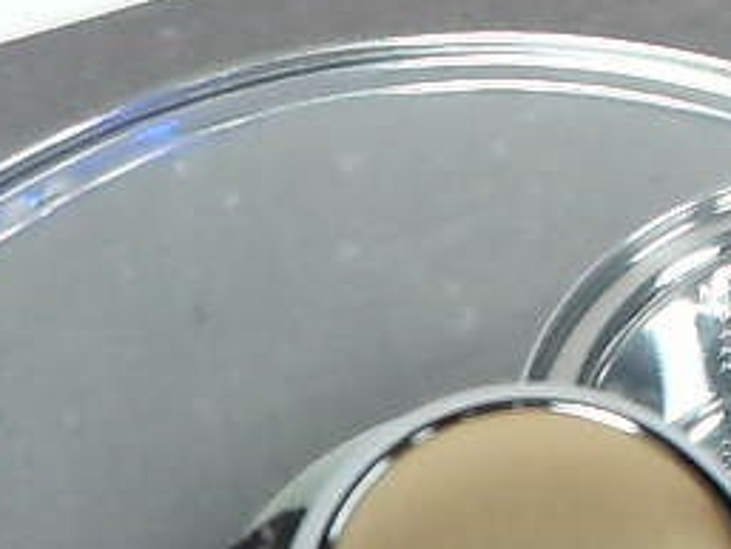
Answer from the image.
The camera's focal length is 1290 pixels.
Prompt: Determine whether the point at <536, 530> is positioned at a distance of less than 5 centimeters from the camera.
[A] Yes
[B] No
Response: B

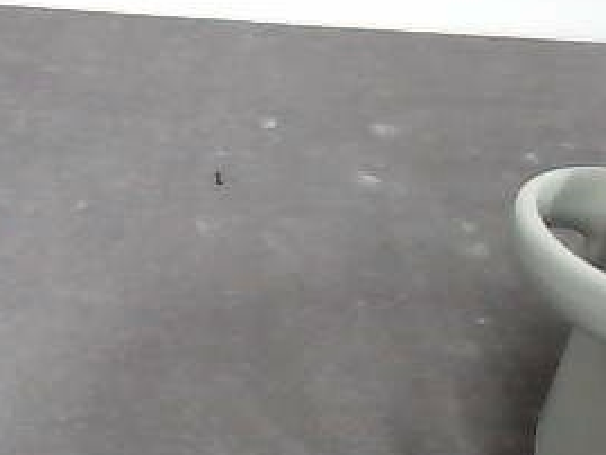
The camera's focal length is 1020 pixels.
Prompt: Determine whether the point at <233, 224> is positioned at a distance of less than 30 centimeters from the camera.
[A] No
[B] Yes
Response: A

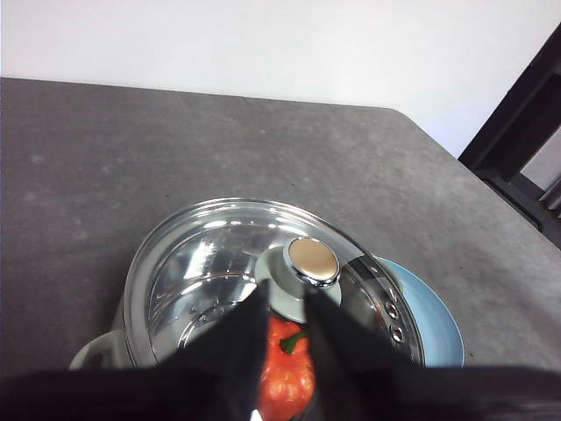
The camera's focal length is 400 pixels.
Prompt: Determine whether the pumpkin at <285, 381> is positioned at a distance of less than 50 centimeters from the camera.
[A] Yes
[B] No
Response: A

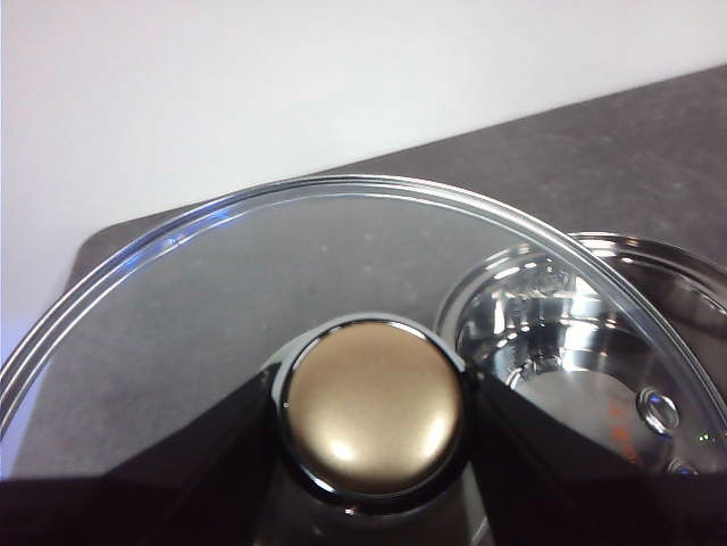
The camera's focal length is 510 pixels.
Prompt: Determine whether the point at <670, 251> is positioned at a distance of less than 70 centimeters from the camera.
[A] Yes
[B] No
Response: A

